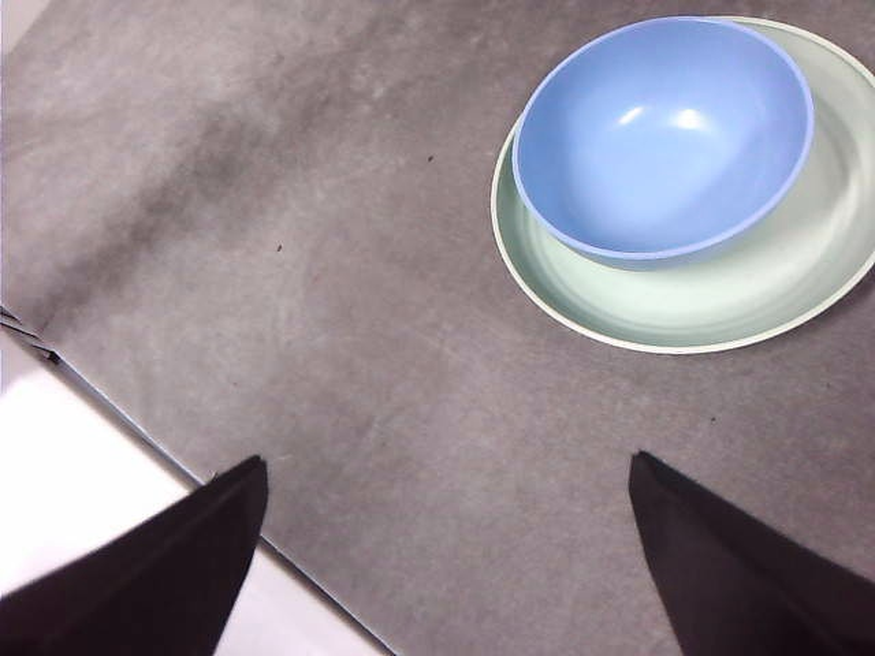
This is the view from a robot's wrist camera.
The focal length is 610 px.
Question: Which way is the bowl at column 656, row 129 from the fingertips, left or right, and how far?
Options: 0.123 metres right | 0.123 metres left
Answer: 0.123 metres right

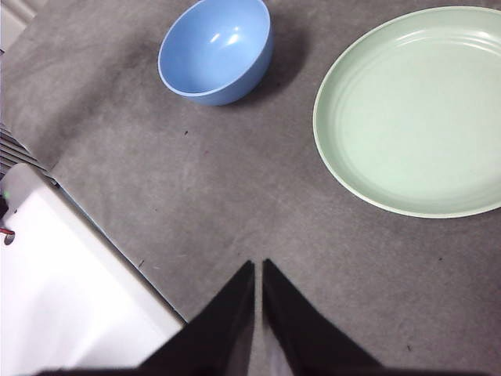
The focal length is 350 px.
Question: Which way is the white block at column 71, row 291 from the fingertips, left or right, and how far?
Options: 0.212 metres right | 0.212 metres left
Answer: 0.212 metres left

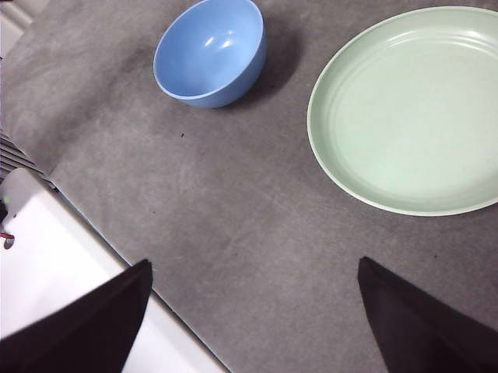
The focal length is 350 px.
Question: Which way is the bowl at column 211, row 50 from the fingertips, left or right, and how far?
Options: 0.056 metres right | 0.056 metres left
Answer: 0.056 metres left

